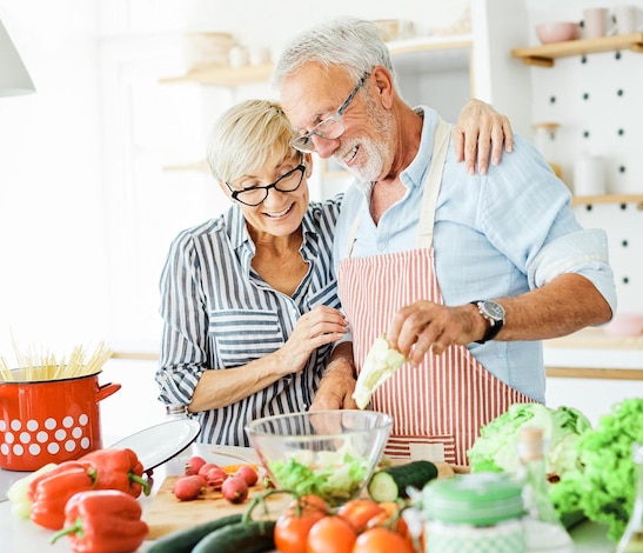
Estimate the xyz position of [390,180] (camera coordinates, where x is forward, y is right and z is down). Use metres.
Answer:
(2.34, 0.16, -0.22)

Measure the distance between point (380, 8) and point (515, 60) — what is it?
0.83m

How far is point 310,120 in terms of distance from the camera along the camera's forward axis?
2149 millimetres

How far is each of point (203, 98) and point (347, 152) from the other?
3289 millimetres

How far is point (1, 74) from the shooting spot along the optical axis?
2150 millimetres

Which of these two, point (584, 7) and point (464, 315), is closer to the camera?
point (464, 315)

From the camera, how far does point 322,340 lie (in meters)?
2.22

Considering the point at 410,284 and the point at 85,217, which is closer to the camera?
the point at 410,284

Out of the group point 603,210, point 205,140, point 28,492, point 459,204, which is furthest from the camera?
point 205,140

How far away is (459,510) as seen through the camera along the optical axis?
111 cm

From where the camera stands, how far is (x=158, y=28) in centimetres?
548

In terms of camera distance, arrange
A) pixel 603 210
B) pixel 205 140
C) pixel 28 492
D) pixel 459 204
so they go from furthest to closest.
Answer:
pixel 205 140
pixel 603 210
pixel 459 204
pixel 28 492

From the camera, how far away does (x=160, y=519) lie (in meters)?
1.63

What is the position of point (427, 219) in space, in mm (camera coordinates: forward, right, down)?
(2178, 229, -123)

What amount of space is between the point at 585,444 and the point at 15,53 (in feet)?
4.92

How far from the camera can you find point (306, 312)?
240 cm

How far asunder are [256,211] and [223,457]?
563 millimetres

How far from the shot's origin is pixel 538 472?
123 centimetres

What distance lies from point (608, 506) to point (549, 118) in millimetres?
3343

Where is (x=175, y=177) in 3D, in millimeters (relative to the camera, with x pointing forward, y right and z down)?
(5551, -804, -548)

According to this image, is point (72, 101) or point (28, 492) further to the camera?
point (72, 101)

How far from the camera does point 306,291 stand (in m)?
2.42

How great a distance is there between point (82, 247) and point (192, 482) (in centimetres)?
396
